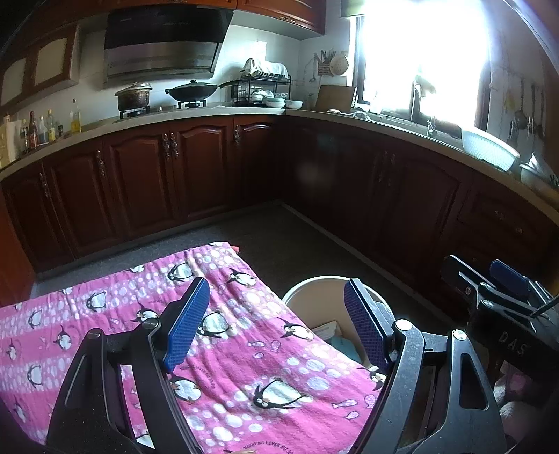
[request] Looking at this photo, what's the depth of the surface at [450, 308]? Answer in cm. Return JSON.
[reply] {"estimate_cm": 77.4}
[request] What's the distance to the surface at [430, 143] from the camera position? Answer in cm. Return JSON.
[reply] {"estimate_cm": 67.3}
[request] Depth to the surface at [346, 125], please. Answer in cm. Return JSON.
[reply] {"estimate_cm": 102.9}
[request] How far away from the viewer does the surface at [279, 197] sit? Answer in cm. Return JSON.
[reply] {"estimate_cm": 172.5}
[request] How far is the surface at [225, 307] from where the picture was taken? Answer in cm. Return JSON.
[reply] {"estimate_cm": 32.4}
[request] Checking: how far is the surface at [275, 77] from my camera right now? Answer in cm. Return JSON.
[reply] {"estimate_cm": 150.9}
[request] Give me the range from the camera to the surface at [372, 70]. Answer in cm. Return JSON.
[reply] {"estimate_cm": 130.5}
